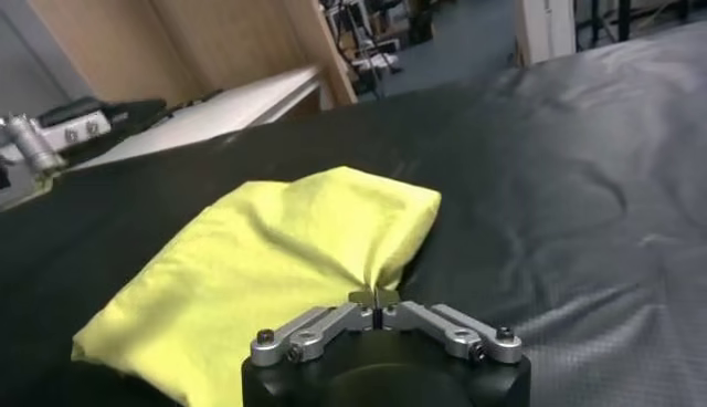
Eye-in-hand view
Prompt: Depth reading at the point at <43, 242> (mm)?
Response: 620 mm

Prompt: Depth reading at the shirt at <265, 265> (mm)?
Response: 262 mm

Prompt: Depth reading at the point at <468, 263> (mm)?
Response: 252 mm

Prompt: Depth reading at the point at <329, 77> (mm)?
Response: 1259 mm

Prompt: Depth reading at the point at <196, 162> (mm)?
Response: 707 mm

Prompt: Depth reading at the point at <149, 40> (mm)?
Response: 1638 mm

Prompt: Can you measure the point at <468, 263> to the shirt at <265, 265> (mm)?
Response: 144 mm

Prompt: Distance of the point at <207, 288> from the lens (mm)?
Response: 255 mm

